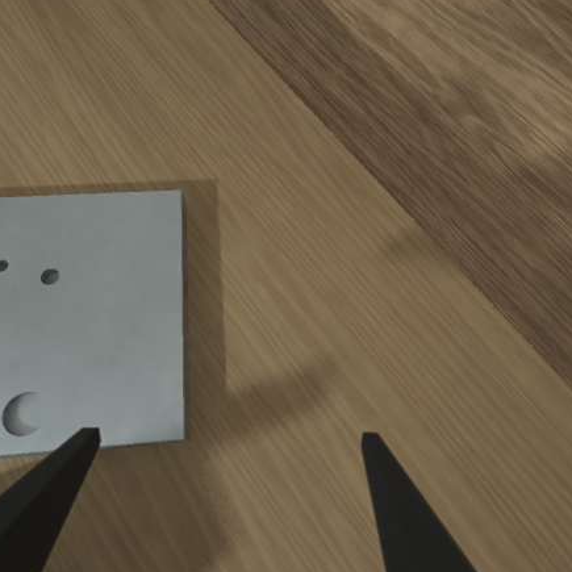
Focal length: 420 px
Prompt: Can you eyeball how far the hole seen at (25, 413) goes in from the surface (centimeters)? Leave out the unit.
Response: 0.4

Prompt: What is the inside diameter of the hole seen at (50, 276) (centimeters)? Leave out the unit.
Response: 0.8

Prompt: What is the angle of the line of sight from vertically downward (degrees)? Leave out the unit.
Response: 24

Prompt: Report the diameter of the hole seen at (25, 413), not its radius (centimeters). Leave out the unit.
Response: 1.7

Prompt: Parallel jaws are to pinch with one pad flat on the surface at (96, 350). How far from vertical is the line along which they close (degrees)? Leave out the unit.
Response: 0

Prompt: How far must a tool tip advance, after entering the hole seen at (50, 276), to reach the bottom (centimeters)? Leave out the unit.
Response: 0.5

